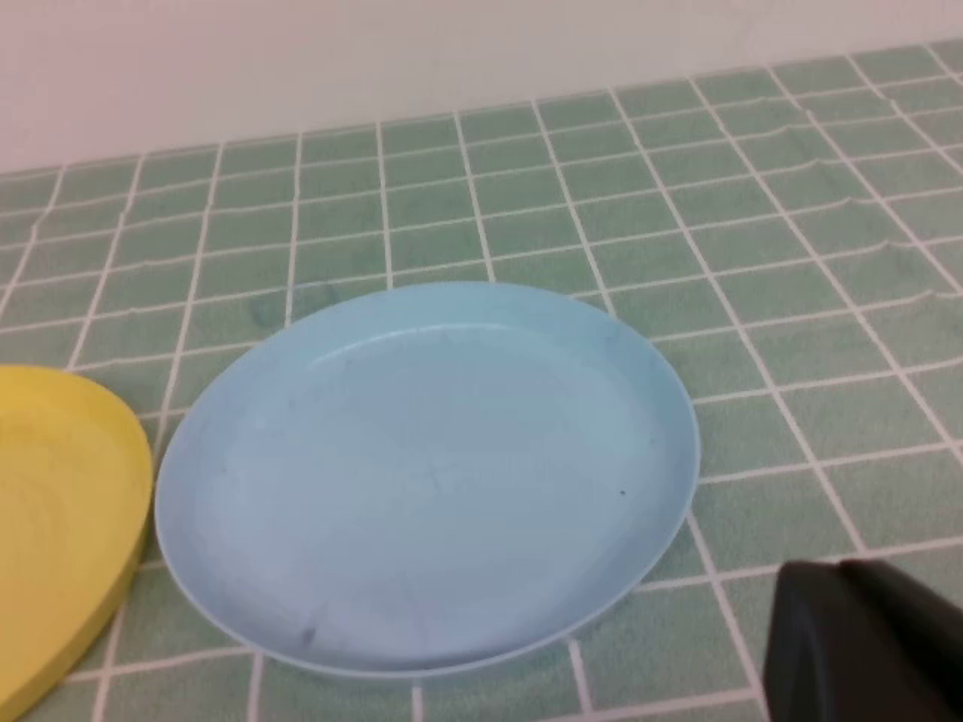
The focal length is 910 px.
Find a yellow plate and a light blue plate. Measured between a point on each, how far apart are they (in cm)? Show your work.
Yellow plate: at (59, 528), depth ~ 33.1 cm
Light blue plate: at (428, 473), depth ~ 33.5 cm
Offset across the image ~ 13.4 cm
Depth offset = 33.5 - 33.1 = 0.4 cm
Total distance = sqrt(offset across the image**2 + depth offset**2) = sqrt(13.4**2 + 0.4**2) = 13.4 cm
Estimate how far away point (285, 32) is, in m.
0.493
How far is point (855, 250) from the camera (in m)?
0.413
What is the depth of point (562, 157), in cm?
49.2
